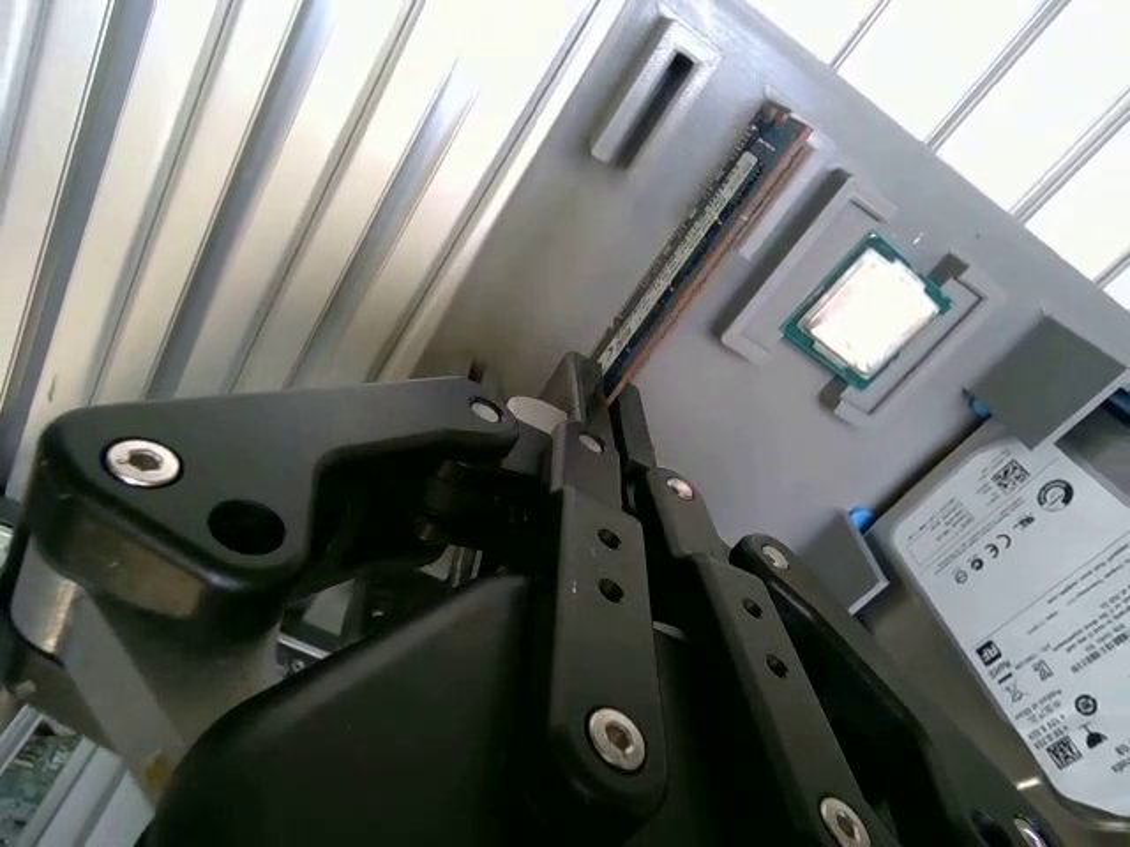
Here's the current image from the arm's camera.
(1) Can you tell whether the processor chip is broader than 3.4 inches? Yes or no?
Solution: No
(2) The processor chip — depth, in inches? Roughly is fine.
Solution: 8
